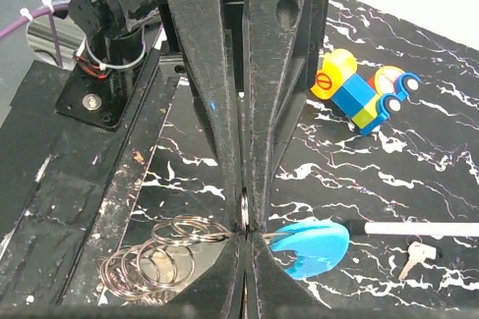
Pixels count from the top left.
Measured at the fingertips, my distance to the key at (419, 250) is 39 cm.
